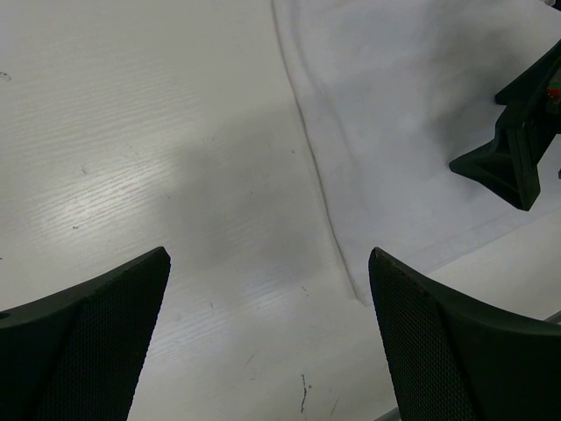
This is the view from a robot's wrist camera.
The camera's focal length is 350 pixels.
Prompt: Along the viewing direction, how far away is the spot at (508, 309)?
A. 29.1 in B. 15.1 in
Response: B

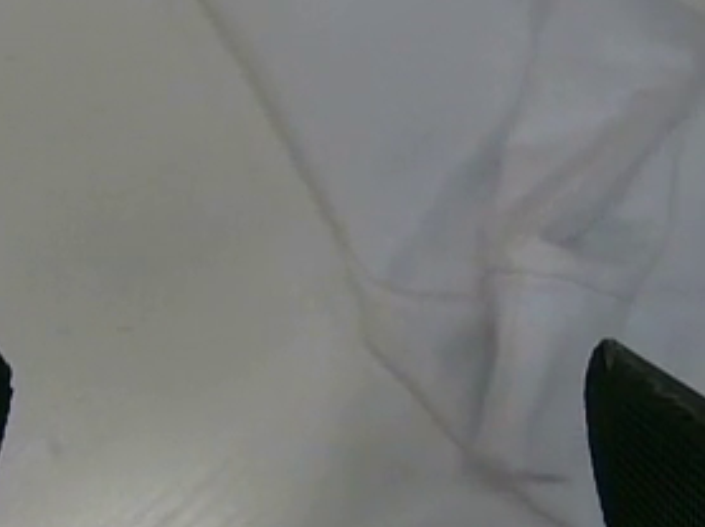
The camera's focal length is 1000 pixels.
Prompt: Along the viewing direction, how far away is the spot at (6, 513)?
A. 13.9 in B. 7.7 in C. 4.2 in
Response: A

